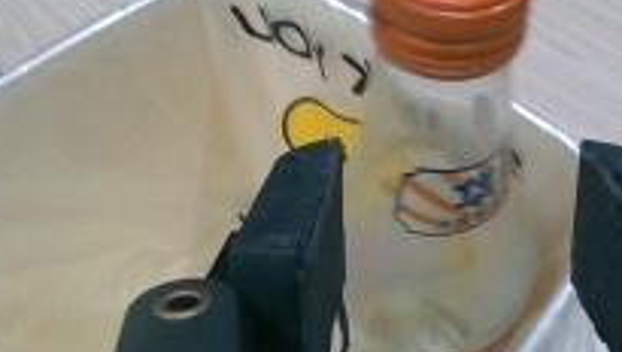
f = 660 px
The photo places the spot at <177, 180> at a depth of 27.0 cm.
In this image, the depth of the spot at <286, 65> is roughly 24.4 cm.
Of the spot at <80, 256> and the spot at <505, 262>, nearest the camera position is the spot at <505, 262>.
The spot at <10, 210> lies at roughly 22.0 cm from the camera.
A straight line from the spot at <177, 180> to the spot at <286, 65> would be 6.5 cm long.
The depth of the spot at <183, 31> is 23.0 cm.
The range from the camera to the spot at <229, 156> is 28.2 cm.
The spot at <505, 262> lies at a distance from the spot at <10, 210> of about 15.4 cm.
